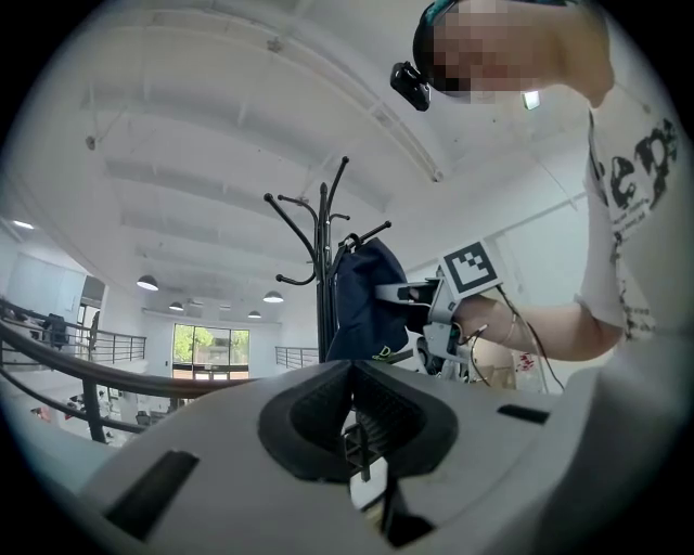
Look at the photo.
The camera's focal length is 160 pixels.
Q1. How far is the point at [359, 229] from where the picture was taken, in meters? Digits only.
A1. 3.72

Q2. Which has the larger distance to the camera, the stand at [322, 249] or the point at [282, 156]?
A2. point at [282, 156]

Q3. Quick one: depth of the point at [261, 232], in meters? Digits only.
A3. 3.65

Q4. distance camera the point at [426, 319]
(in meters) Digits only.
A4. 0.25

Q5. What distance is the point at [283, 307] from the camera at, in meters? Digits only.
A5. 6.55

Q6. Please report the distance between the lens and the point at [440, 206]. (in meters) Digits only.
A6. 2.39

